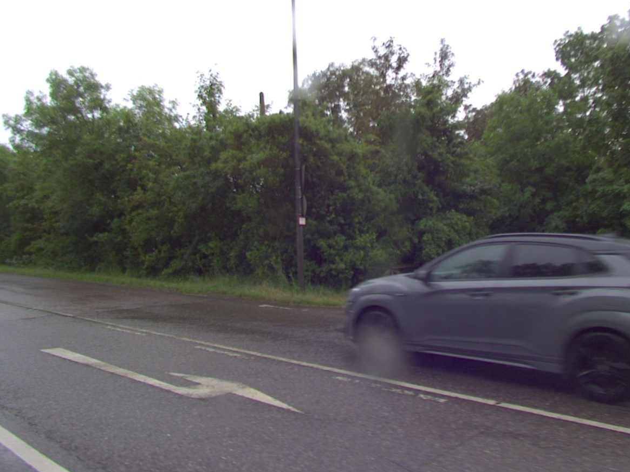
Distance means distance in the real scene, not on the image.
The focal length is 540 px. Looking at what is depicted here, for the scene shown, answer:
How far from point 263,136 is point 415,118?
6012mm

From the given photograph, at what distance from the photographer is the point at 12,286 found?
17.9 m

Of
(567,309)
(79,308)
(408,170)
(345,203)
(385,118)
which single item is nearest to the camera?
(567,309)

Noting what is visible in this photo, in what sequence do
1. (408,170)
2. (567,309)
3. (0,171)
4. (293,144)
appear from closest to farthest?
(567,309) < (293,144) < (408,170) < (0,171)

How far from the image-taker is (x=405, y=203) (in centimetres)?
1948

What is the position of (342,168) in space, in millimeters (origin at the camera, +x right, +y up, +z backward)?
(800, 1900, -15568)

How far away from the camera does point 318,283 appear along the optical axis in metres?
14.8

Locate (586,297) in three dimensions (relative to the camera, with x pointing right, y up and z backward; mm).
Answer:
(2507, -550, -4820)

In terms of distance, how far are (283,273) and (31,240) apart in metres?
19.5

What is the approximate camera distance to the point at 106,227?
26.6 m

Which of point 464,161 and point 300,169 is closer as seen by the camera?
point 300,169

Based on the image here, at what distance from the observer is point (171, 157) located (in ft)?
72.4

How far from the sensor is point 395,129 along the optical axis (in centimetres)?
1781

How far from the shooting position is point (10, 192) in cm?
3129

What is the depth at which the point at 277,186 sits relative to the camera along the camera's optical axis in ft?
50.1

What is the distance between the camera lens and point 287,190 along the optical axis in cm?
1719

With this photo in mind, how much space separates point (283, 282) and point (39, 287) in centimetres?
815

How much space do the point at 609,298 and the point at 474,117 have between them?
19668 mm

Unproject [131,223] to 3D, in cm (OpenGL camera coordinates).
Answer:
(-672, 44, -2050)

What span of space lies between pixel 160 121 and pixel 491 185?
15.3 meters

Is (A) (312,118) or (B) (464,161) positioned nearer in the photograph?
(A) (312,118)

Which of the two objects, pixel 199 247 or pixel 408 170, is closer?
pixel 408 170

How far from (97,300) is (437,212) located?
1111 centimetres
